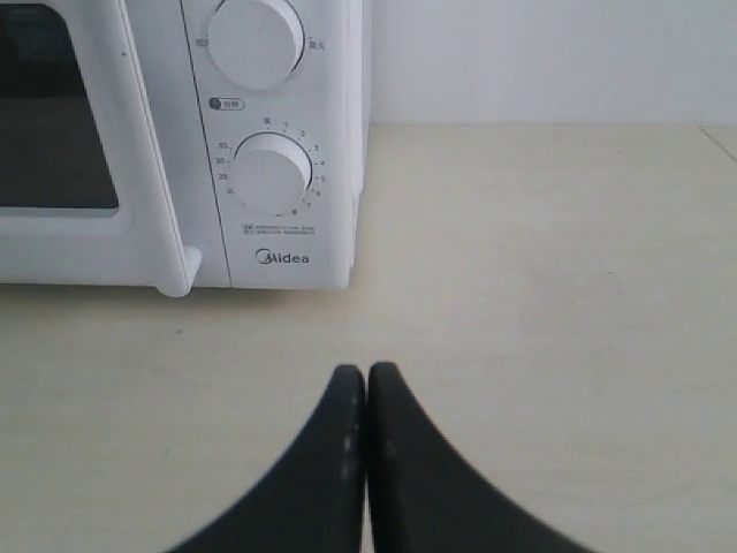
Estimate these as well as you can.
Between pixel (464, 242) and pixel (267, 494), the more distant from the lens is pixel (464, 242).
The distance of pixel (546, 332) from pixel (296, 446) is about 32.6 cm.
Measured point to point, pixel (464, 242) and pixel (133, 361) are 26.7 cm apart.
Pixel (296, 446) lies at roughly 8.4 cm from the camera.
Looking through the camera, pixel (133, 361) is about 36.4 cm away.
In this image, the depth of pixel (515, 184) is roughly 55.5 cm.
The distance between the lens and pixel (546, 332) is 38.2 cm.
